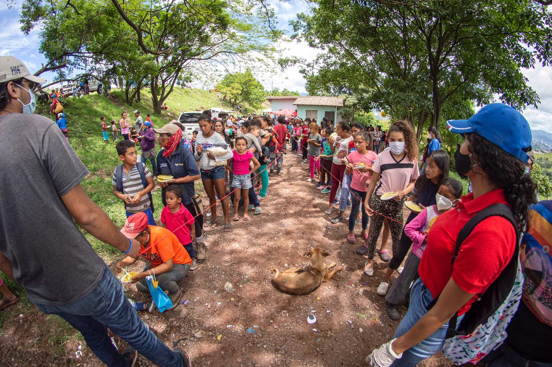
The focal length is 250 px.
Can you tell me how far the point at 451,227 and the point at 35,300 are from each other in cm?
244

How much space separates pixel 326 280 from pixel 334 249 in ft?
2.75

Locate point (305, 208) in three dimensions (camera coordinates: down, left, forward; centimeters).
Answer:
(58, -68, 582)

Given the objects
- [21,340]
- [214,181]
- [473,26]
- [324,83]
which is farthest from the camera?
[324,83]

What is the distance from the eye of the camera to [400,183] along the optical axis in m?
3.28

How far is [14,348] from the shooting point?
8.14 feet

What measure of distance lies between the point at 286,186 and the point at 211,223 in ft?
10.1

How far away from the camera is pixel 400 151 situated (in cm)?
318

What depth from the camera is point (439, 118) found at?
35.7 feet

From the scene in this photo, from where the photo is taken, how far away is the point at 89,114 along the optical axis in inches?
543

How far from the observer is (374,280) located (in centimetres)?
344

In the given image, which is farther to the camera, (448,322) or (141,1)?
(141,1)

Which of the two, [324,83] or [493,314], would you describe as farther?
[324,83]

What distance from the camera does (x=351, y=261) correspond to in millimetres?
3840

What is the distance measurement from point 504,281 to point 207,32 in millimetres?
15578

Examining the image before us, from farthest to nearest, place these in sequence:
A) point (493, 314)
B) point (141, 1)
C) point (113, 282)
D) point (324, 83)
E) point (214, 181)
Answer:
point (324, 83) → point (141, 1) → point (214, 181) → point (113, 282) → point (493, 314)

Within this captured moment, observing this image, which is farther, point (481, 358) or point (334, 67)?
point (334, 67)

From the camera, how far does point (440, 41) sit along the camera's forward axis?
9.16 metres

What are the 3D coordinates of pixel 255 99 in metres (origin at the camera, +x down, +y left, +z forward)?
(-14.00, 3.41, 41.81)

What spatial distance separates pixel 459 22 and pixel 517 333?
381 inches

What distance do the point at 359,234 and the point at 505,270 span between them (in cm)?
348

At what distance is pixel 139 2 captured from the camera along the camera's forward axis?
13.0 meters

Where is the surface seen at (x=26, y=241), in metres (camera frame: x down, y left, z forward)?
(0.31, 1.31, 1.32)
